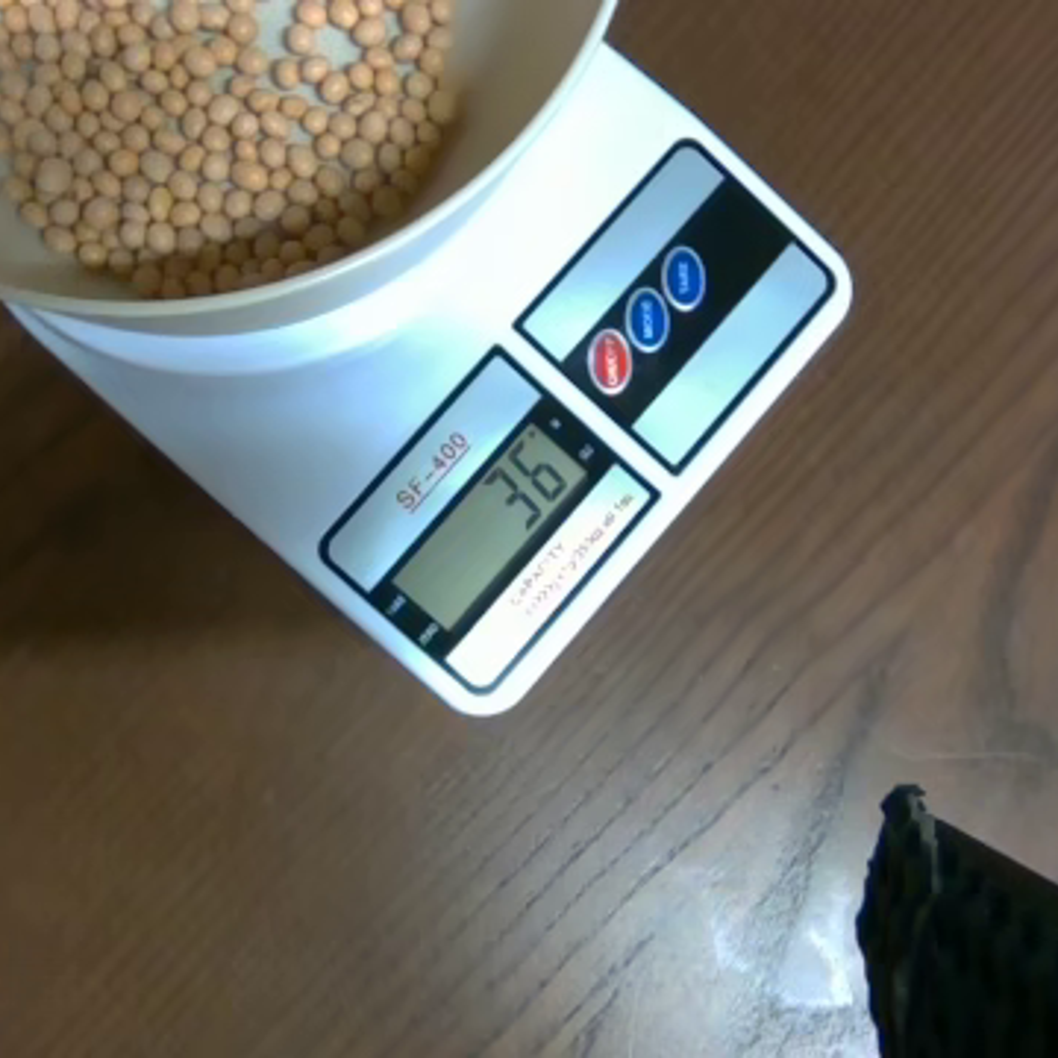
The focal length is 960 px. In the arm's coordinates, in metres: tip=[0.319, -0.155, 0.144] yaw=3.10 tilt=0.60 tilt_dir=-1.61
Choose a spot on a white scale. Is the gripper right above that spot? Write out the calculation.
White scale: pixel (462, 465)
Going straight down, the gripper lands at: (424, 743)
Offset right in the image ≈ 0.008 m
Offset up in the image ≈ 0.069 m
Image right, in the arm's axes = (cos(yaw), sin(yaw)) = (cos(3.10), sin(3.10)) = (-0.999, 0.042)
Image up, in the arm's axes = (-sin(yaw), cos(yaw)) = (-0.042, -0.999)
Move = offset right · image right + offset up · image up = 0.008 · (-0.999, 0.042) + 0.069 · (-0.042, -0.999) = (-0.011, -0.069) m
Target = tip + move = (0.319, -0.155) + (-0.011, -0.069) = (0.308, -0.224) m
Length of the move = √((-0.011)² + (-0.069)²) = 0.070 m
Lined up (within 0.02 m)? 0.070 ≥ 0.02, so no
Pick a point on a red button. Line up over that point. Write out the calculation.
Red button: pixel (606, 348)
Going straight down, the gripper lands at: (424, 743)
Offset right in the image ≈ 0.044 m
Offset up in the image ≈ 0.100 m
Image right, in the arm's axes = (cos(yaw), sin(yaw)) = (cos(3.10), sin(3.10)) = (-0.999, 0.042)
Image up, in the arm's axes = (-sin(yaw), cos(yaw)) = (-0.042, -0.999)
Move = offset right · image right + offset up · image up = 0.044 · (-0.999, 0.042) + 0.100 · (-0.042, -0.999) = (-0.048, -0.098) m
Target = tip + move = (0.319, -0.155) + (-0.048, -0.098) = (0.271, -0.253) m
Length of the move = √((-0.048)² + (-0.098)²) = 0.109 m
Already lined up (within 0.02 m)? 0.109 ≥ 0.02, so no
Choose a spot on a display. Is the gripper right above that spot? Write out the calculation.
Display: pixel (527, 486)
Going straight down, the gripper lands at: (424, 743)
Offset right in the image ≈ 0.024 m
Offset up in the image ≈ 0.064 m
Image right, in the arm's axes = (cos(yaw), sin(yaw)) = (cos(3.10), sin(3.10)) = (-0.999, 0.042)
Image up, in the arm's axes = (-sin(yaw), cos(yaw)) = (-0.042, -0.999)
Move = offset right · image right + offset up · image up = 0.024 · (-0.999, 0.042) + 0.064 · (-0.042, -0.999) = (-0.027, -0.063) m
Target = tip + move = (0.319, -0.155) + (-0.027, -0.063) = (0.292, -0.218) m
Length of the move = √((-0.027)² + (-0.063)²) = 0.069 m
Lined up (within 0.02 m)? 0.069 ≥ 0.02, so no
